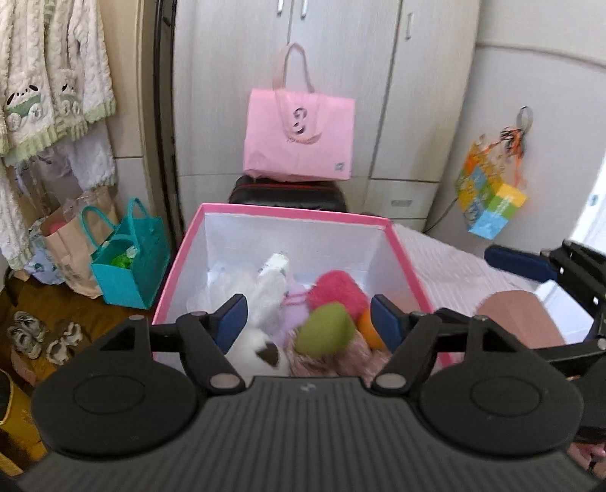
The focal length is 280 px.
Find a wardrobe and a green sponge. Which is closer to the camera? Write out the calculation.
Wardrobe: pixel (398, 57), depth ≈ 77.5 cm
Green sponge: pixel (329, 328), depth ≈ 21.8 cm
Depths: 21.8 < 77.5
Closer: green sponge
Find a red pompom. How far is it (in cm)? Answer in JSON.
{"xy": [335, 286], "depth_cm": 25.6}
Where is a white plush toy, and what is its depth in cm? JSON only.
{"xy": [253, 354], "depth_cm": 19.7}
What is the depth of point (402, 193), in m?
1.12
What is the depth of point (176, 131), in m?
0.81
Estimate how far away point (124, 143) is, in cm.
88.3
